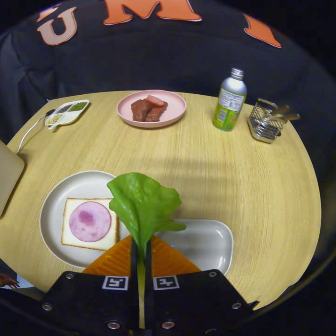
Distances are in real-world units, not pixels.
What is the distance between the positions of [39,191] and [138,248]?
1.043ft

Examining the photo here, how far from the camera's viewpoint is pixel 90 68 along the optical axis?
533 millimetres

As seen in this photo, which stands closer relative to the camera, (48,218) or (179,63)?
(48,218)

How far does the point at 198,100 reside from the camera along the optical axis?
1.546 feet

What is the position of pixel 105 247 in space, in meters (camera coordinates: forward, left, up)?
(0.192, 0.091, -0.142)

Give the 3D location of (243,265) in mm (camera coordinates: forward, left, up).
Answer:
(188, -143, -188)

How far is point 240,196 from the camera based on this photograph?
269 mm

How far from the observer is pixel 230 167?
307mm

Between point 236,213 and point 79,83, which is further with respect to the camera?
point 79,83

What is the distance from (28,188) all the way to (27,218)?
0.09 meters

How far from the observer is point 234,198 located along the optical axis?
0.27m

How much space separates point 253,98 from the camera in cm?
48.3

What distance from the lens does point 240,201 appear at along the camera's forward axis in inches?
10.29

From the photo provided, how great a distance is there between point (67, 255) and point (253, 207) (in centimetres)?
35.3

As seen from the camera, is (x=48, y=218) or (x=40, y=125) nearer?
(x=48, y=218)

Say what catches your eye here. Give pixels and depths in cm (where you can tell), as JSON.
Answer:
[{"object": "white oblong tray", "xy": [207, 242], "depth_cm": 21.4}, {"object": "small bottle", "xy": [230, 101], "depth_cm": 28.7}, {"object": "round white plate", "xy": [58, 196], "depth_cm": 24.1}, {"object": "white condiment dish", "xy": [68, 112], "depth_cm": 43.1}, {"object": "round wooden table", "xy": [259, 186], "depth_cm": 27.9}, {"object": "wire basket", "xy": [266, 121]}]

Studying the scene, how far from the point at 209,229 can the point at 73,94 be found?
1080 mm

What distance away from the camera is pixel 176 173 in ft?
0.97
